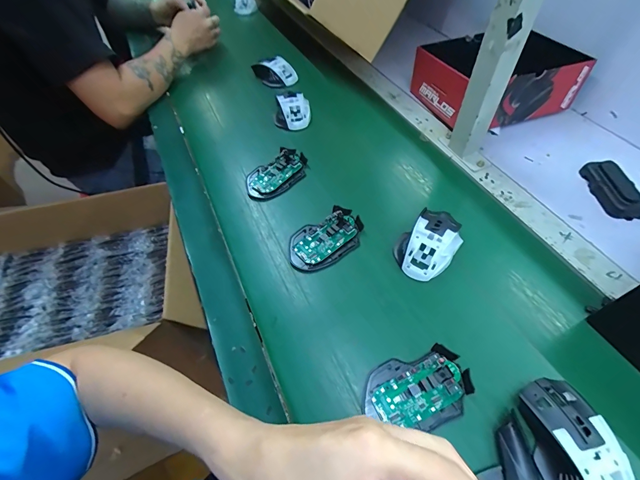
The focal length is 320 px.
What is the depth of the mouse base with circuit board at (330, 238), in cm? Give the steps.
Edge pixels: (290, 263), (359, 217)
Actual span ≈ 11.6 cm
Span in the image = √((359 − 290)² + (263 − 217)²) = 83 px
Distance = focal length × actual span ÷ span in the image = 320 × 11.6 ÷ 83 = 44.7 cm
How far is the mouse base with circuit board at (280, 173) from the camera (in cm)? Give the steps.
Edge pixels: (249, 196), (303, 153)
Actual span ≈ 11.3 cm
Span in the image = √((303 − 249)² + (196 − 153)²) = 69 px
Distance = focal length × actual span ÷ span in the image = 320 × 11.3 ÷ 69 = 52.4 cm
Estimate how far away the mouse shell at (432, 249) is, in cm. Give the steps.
Edge pixels: (452, 216), (405, 275)
Actual span ≈ 10.0 cm
Span in the image = √((452 − 405)² + (275 − 216)²) = 75 px
Distance = focal length × actual span ÷ span in the image = 320 × 10.0 ÷ 75 = 42.7 cm
